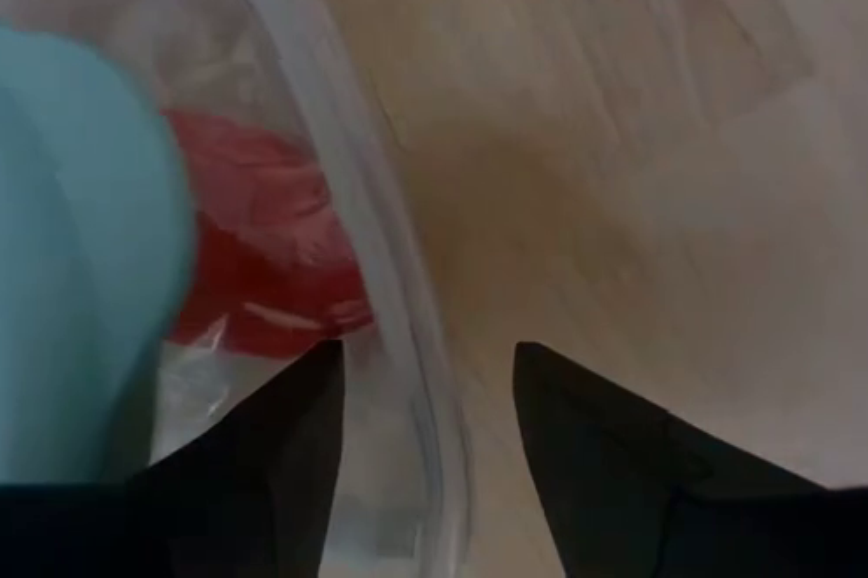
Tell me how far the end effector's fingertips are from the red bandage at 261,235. Approximately 4.9 centimeters.
